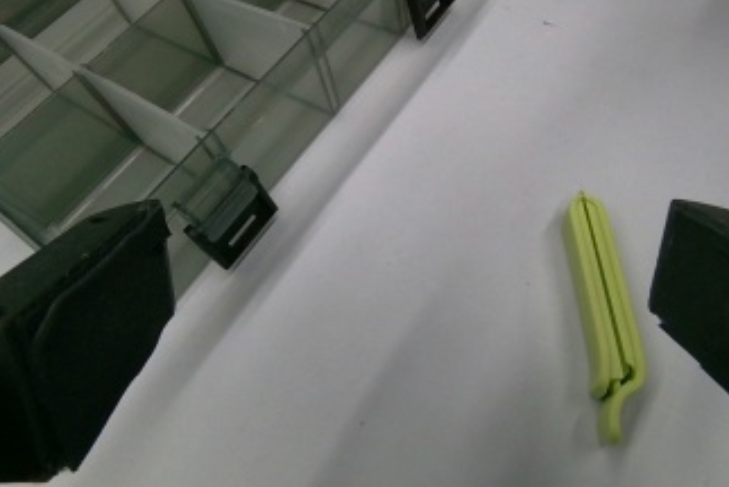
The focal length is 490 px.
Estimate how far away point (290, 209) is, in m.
0.172
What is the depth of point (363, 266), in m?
0.157
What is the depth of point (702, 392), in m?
0.126
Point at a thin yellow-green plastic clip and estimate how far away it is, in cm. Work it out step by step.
Pixel: (612, 340)
Opposite edges: (587, 194), (622, 402)
Size in pixels = √((622 - 587)² + (402 - 194)²) = 211 px
Physical size ≈ 5.9 cm
Depth = focal length · physical size / size in pixels = 490 · 5.9 / 211 = 13.7 cm
